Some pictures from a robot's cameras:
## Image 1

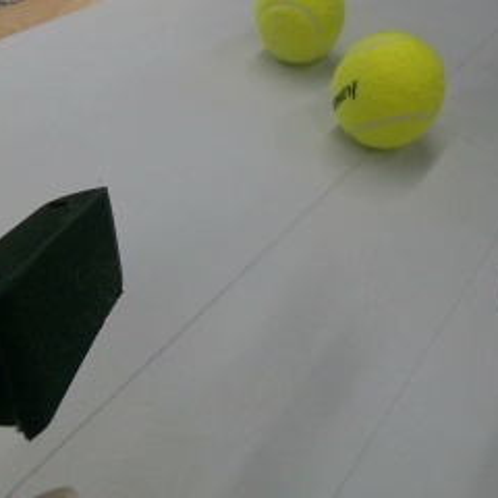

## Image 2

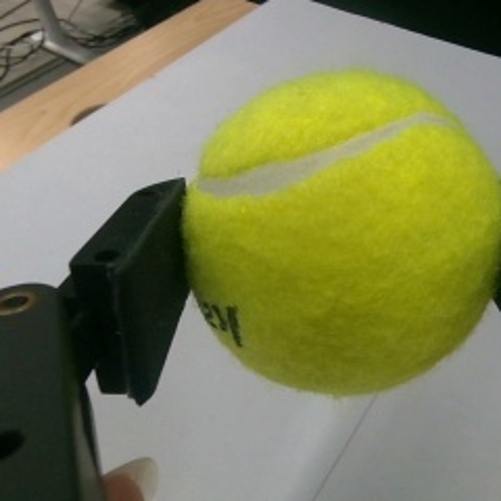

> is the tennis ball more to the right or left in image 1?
right
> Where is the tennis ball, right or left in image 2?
right
